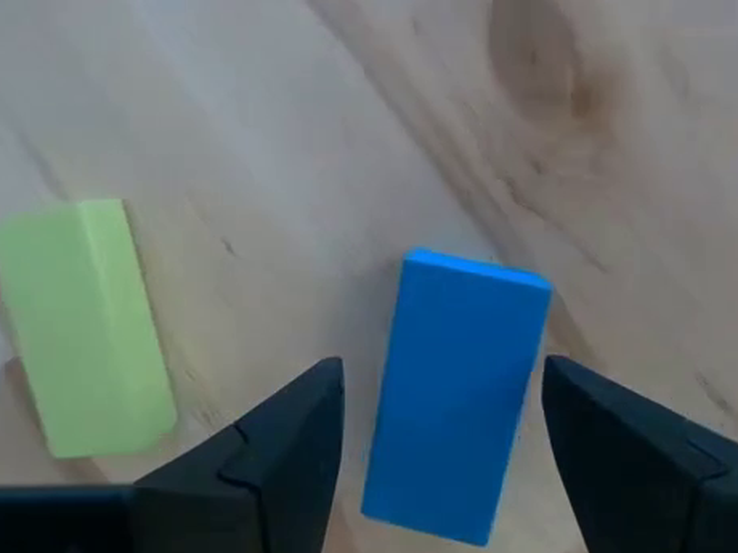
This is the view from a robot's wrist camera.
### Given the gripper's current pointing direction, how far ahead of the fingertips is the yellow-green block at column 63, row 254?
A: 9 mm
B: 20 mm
B

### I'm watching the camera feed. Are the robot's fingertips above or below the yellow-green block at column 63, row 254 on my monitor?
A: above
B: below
B

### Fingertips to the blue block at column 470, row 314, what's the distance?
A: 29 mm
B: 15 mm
B

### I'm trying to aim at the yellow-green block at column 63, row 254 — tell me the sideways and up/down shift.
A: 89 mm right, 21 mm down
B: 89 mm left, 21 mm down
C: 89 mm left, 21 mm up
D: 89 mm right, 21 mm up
C

